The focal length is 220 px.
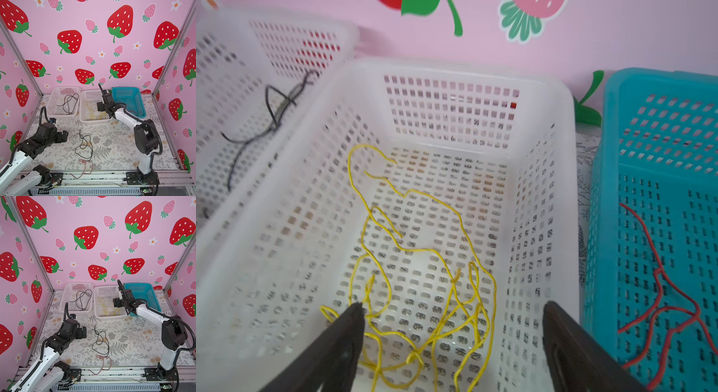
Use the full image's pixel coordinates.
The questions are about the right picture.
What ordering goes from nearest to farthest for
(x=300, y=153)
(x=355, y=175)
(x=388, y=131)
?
(x=300, y=153), (x=355, y=175), (x=388, y=131)

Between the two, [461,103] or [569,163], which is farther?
[461,103]

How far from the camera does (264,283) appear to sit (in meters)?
0.193

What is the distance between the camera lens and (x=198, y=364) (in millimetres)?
156

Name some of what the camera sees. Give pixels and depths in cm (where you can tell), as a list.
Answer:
- teal basket [686, 79]: 21.4 cm
- yellow cables [418, 250]

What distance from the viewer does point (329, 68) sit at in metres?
0.250

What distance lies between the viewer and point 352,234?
272mm

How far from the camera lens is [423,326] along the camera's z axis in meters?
0.230

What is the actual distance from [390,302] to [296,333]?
0.317 ft

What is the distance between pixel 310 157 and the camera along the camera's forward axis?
8.76 inches

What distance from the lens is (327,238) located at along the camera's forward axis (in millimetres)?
249

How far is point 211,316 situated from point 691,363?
40.8 cm

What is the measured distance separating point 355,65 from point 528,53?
0.726 feet

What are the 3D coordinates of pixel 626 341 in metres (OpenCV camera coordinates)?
(0.166, 0.133, 0.221)

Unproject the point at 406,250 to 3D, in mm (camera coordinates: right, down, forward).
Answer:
(-60, 60, 261)

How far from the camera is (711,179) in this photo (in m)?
0.274

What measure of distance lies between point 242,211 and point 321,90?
0.135 m

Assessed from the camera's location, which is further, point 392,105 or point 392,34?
point 392,34
